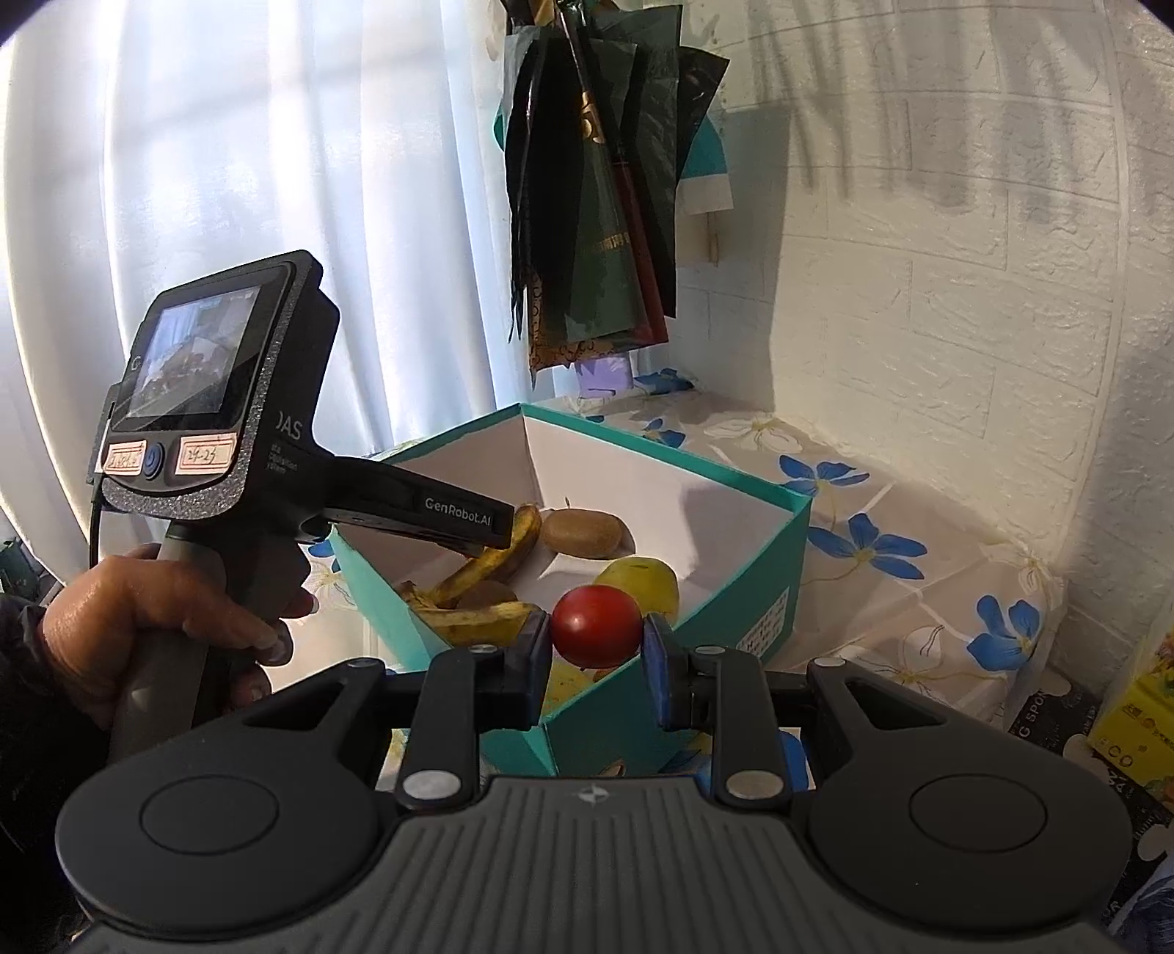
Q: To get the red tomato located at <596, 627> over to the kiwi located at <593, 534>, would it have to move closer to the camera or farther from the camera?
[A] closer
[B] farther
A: [B]
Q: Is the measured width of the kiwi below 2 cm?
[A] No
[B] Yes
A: [A]
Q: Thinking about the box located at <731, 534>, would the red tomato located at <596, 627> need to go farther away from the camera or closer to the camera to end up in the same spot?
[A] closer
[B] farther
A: [B]
